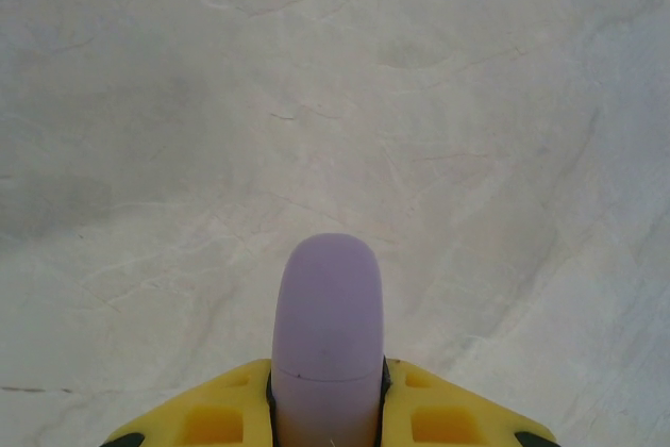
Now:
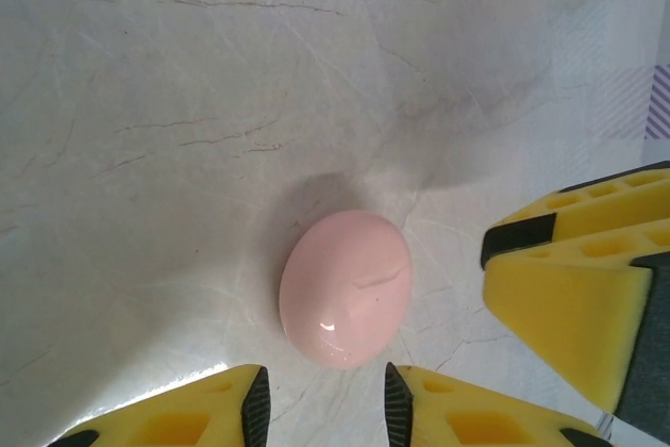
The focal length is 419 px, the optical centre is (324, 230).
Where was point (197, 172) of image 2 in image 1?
out of view
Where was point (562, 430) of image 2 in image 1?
on the gripper
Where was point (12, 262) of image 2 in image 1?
out of view
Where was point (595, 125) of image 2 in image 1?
[636, 224]
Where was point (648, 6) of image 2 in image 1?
out of view
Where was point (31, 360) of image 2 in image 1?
out of view
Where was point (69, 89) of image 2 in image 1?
out of view
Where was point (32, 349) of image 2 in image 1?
out of view
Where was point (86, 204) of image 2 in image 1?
out of view
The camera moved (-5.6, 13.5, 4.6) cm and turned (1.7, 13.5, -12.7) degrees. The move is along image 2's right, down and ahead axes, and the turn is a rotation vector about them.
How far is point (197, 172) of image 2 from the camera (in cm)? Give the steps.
Match in image 1: out of view, so can't triangulate
Depth: about 10.2 cm
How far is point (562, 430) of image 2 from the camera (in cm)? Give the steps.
Match in image 1: it moves with the camera, so can't triangulate
Depth: about 6.1 cm
